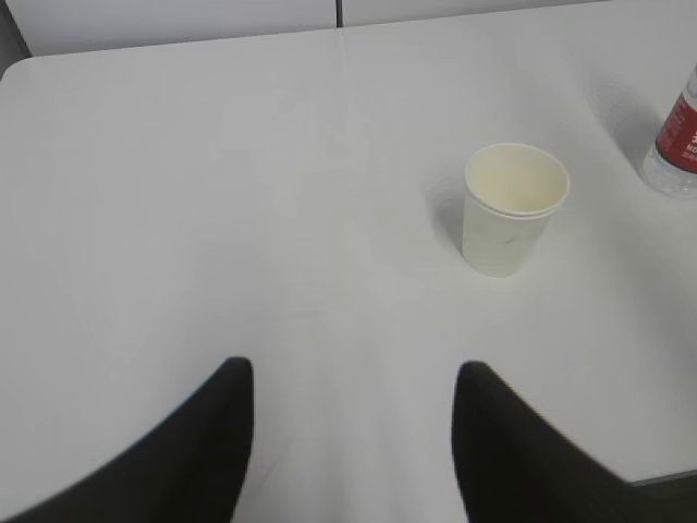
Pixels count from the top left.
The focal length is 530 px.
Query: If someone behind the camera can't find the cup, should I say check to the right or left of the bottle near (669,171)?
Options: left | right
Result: left
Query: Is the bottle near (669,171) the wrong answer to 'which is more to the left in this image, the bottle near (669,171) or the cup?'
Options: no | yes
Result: yes
